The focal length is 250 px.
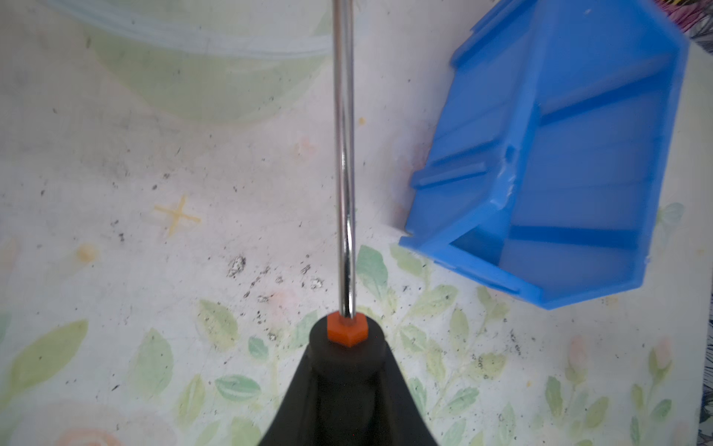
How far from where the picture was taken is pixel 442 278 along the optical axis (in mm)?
269

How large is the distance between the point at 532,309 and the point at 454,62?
28.6cm

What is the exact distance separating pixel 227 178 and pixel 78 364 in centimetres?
16.2

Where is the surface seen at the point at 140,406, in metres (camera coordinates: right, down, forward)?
(-0.159, 0.136, 0.190)

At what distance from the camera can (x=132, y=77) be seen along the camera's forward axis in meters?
0.19

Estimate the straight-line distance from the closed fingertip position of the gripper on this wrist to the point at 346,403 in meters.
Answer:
0.02

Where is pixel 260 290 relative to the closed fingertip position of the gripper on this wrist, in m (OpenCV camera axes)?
(-0.076, 0.009, 0.122)

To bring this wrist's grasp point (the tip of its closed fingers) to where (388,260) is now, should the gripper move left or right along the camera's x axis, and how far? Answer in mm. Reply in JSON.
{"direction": "right", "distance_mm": 41}

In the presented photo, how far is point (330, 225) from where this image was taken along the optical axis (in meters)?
0.23

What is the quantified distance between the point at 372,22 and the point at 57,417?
396 mm

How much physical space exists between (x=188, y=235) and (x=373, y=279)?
6.51 inches

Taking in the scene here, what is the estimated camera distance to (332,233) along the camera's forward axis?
0.23m

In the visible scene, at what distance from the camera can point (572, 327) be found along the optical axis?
32.5 cm

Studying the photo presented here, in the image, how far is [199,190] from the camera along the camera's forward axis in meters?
0.20

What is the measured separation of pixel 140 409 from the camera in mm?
191

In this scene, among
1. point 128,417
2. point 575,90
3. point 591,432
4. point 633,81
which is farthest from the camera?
point 591,432

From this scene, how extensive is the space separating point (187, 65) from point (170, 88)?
0.02m

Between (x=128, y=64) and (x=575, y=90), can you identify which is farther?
(x=575, y=90)

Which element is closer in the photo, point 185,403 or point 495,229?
point 185,403

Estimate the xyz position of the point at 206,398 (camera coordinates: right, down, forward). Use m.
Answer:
(-0.115, 0.139, 0.203)

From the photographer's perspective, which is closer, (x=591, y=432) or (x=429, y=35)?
(x=429, y=35)

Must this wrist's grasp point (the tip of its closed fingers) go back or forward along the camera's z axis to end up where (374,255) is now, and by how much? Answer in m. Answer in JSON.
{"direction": "forward", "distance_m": 0.153}

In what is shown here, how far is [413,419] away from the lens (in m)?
0.06

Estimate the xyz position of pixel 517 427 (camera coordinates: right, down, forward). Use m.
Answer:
(0.200, 0.234, 0.295)

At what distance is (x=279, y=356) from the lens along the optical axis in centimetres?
22.0

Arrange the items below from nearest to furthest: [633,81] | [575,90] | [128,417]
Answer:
[128,417], [633,81], [575,90]

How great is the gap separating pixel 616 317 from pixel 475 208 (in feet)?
1.25
